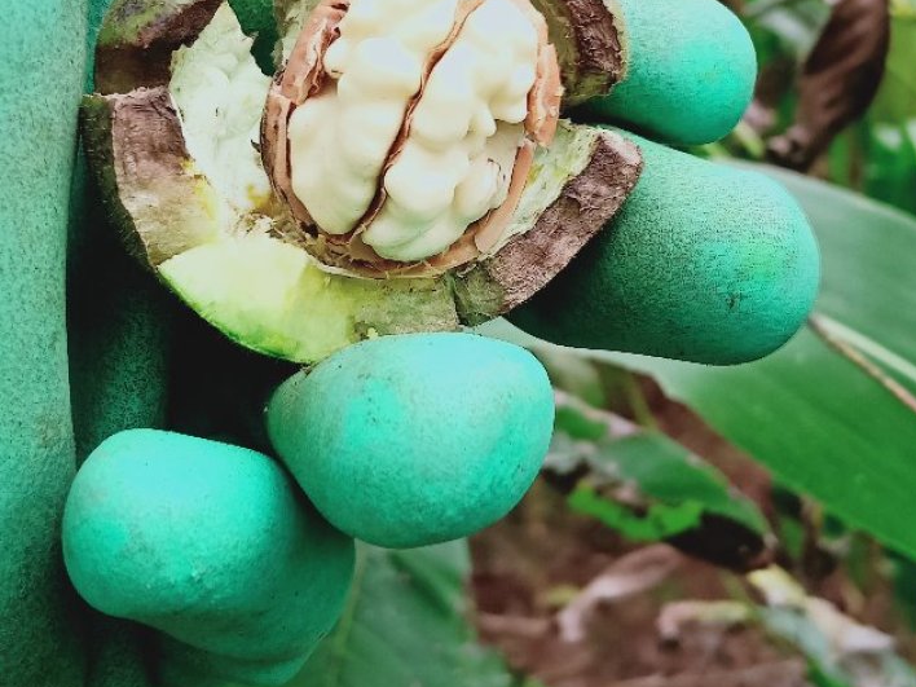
**Question:** I'd like the distance from the camera to the green walnut husk. Answer in a sentence.
**Answer:** The image puts the green walnut husk at a depth of 237 millimetres.

**Question:** What's the depth of the point at (3, 7) in this frame? Answer in a sentence.
**Answer:** The range from the camera to the point at (3, 7) is 212 millimetres.

**Question:** How far off is the point at (12, 58) from whoever took this picture? Answer in a sentence.
**Answer:** The distance between the lens and the point at (12, 58) is 211 millimetres.

